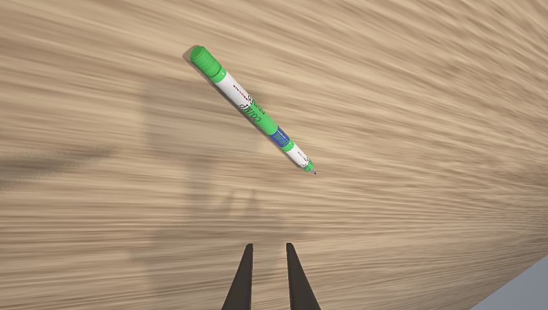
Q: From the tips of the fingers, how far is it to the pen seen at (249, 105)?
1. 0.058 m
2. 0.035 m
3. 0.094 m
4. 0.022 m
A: 3
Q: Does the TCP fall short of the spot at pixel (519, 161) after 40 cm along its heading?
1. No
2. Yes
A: 1
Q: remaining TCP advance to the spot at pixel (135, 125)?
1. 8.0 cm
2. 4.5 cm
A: 1
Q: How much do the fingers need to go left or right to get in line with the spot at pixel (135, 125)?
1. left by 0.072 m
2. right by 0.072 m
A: 1
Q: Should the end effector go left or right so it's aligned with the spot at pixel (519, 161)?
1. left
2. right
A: 2
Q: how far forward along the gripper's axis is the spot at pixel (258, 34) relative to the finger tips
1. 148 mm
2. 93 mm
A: 2
